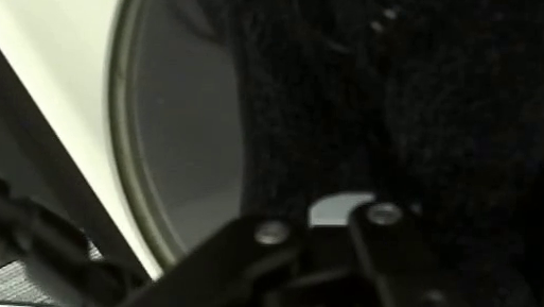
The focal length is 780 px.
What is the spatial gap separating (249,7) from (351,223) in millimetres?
43

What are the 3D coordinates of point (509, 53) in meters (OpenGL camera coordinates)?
(0.040, 0.017, -0.130)

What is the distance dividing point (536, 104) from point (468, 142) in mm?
13

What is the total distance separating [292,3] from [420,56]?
2.5 cm

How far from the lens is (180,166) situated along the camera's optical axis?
21.3cm

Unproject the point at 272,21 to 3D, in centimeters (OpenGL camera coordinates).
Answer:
(0.0, 2.4, -13.9)

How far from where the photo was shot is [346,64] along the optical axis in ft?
0.457

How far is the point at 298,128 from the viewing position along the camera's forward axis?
0.146 meters

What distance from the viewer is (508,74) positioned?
131mm

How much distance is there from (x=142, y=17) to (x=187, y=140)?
35mm

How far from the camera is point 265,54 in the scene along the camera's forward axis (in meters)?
0.141

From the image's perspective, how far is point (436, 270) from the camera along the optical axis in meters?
0.106

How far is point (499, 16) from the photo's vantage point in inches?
4.99

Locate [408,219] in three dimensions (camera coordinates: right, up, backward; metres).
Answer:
(0.023, -0.011, -0.130)

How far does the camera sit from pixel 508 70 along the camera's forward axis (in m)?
0.131

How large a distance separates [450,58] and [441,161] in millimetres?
19

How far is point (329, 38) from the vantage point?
138 mm

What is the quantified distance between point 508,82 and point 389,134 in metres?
0.023
